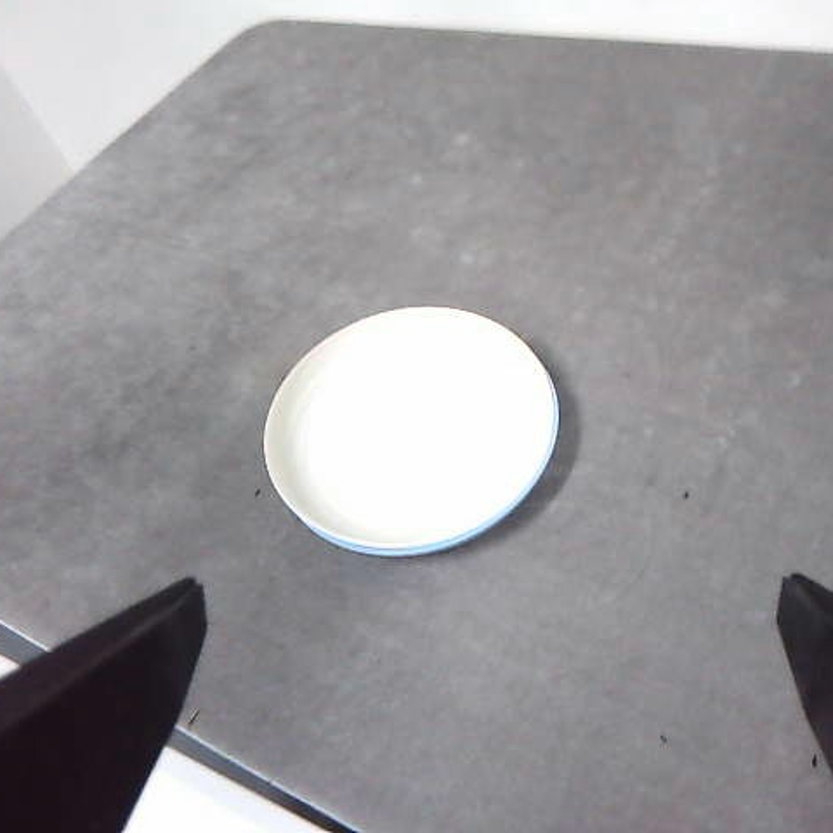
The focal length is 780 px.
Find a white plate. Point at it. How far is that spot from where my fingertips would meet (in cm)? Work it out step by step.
Where the fingertips would meet: pixel (497, 601), depth ≈ 12.3 cm
White plate: pixel (413, 426), depth ≈ 55.8 cm
Forward = object depth - fingertip depth = 55.8 - 12.3 = 43.5 cm
Right of the fingertips ≈ -5.6 cm
Down from the fingertips ≈ -2.1 cm
Straight-line distance = sqrt(forward^2 + right^2 + down^2) = sqrt(43.5^2 + (-5.6)^2 + (-2.1)^2) = 43.9 cm
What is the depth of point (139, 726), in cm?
10.4
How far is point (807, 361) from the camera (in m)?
0.543
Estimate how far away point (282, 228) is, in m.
0.752
